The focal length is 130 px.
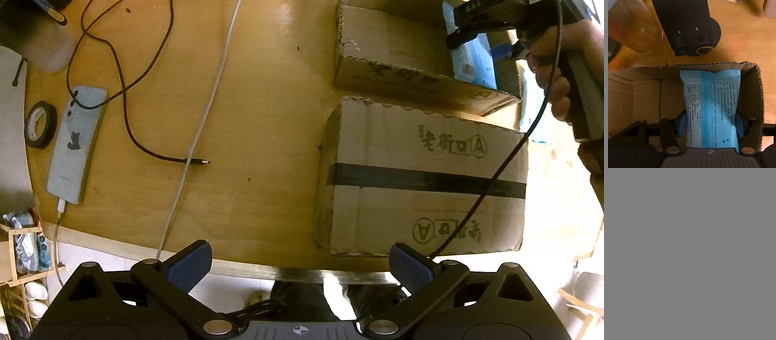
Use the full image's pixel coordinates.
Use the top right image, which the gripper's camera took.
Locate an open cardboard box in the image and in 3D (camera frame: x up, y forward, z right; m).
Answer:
[624, 76], at (0.013, 0.206, -0.121)

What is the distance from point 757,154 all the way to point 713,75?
0.098 meters

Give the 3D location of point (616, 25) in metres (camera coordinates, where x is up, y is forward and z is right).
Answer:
(0.075, 0.136, -0.105)

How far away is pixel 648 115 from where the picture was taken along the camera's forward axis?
0.751 ft

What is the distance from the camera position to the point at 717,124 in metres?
0.124

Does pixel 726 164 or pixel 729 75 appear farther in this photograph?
pixel 729 75

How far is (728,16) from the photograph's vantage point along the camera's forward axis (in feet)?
0.736

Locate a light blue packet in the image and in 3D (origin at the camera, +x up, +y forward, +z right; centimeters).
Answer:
(711, 103), at (-2.0, 12.9, 1.9)

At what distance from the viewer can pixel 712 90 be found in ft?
0.433

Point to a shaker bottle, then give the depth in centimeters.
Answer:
[616, 17], 12.5 centimeters

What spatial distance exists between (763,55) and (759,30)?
0.053 m

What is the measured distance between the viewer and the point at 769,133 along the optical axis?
0.251ft

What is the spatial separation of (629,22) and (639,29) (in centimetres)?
2.4

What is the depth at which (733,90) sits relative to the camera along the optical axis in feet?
0.422

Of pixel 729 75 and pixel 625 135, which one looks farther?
pixel 729 75

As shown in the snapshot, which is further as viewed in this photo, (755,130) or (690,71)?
(690,71)

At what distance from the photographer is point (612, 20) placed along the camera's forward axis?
0.124 m

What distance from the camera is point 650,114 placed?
0.749 ft

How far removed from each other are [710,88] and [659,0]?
0.121 m

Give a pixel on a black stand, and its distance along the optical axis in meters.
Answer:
(683, 16), 0.146 meters

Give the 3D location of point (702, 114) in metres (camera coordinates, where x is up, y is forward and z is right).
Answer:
(-0.032, 0.128, 0.011)
